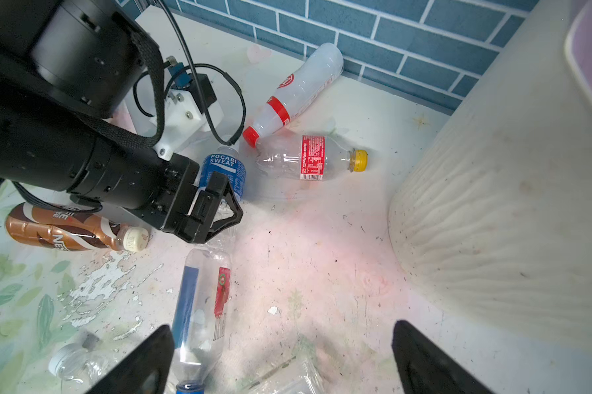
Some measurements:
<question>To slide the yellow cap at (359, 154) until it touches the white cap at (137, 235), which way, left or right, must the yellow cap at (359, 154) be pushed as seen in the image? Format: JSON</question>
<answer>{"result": "left"}</answer>
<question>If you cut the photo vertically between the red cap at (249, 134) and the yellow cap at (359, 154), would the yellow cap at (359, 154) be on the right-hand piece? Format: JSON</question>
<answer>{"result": "yes"}</answer>
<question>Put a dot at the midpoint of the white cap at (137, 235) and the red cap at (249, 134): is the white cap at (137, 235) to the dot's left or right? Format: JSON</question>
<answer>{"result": "left"}</answer>
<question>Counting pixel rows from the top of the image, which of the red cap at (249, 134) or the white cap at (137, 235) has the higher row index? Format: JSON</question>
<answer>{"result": "the white cap"}</answer>
